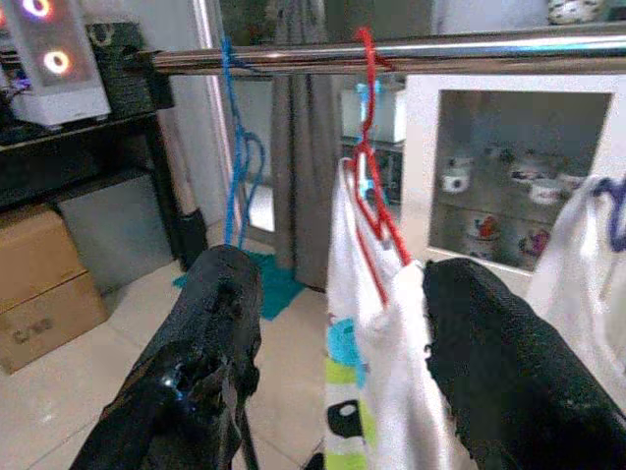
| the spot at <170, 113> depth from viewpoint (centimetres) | 44 |
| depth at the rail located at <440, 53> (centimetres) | 22 |
